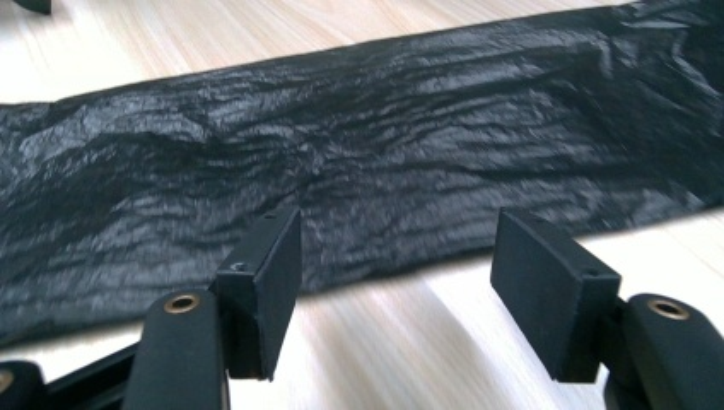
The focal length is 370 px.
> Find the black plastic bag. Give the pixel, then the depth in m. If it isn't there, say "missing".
(359,180), 0.151 m
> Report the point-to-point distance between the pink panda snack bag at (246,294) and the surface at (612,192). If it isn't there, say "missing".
missing
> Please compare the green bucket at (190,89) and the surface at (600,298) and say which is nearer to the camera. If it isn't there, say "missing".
missing
